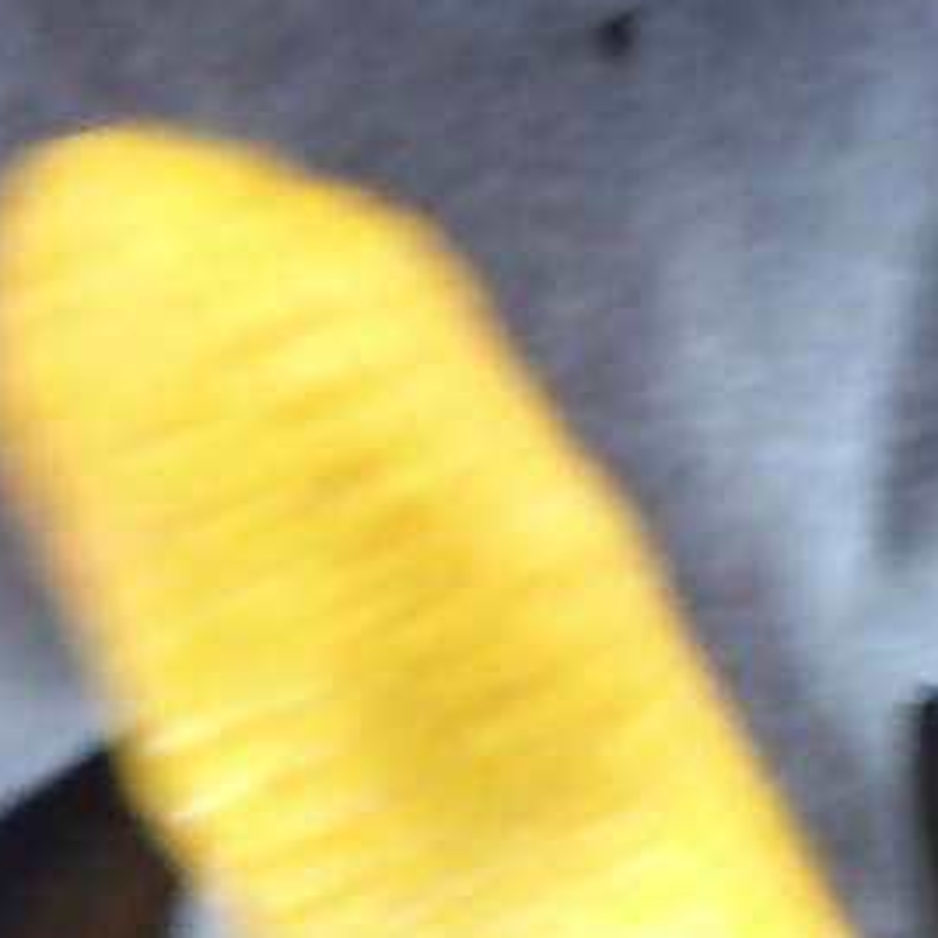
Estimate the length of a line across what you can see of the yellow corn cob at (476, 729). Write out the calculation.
Physical size ≈ 4.2 cm
Opposite edges: (200, 881), (676, 620)
Size in the image = √((676 − 200)² + (881 − 620)²) = 543 px
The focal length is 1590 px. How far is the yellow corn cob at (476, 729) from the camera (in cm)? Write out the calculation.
Distance from the camera = focal length × physical size ÷ size in the image = 1590 × 4.2 ÷ 543 = 12.3 cm
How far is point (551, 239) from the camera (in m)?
0.140
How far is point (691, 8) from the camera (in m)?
0.138
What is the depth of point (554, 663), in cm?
11.9
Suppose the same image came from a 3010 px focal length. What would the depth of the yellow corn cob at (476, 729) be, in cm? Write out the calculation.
Distance from the camera = focal length × physical size ÷ size in the image = 3010 × 4.2 ÷ 543 = 23.3 cm
